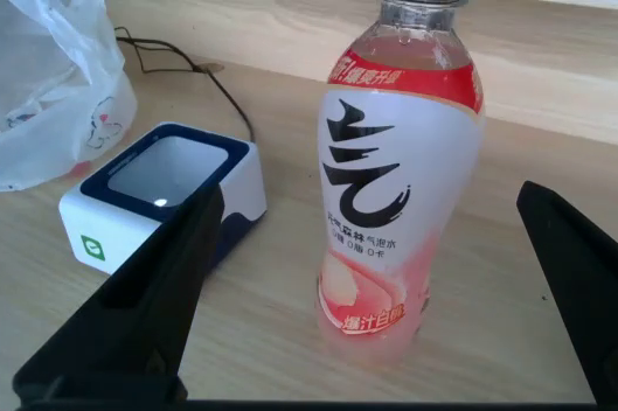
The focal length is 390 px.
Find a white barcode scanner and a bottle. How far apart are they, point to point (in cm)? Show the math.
White barcode scanner: at (117, 206), depth ≈ 24.4 cm
Bottle: at (402, 112), depth ≈ 11.8 cm
Gap across the image ≈ 16.5 cm
Depth gap = 24.4 - 11.8 = 12.6 cm
Total distance = √(gap across the image² + depth gap²) = √(16.5² + 12.6²) = 20.8 cm
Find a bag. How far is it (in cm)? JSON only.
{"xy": [75, 123], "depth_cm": 36.7}
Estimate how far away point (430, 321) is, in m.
0.258
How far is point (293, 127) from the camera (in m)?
0.460
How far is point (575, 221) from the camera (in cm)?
9.5
